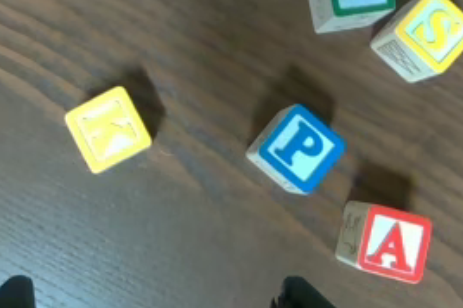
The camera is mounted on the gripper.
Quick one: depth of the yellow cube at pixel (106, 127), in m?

0.251 meters

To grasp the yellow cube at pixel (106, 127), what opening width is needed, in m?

0.029 meters

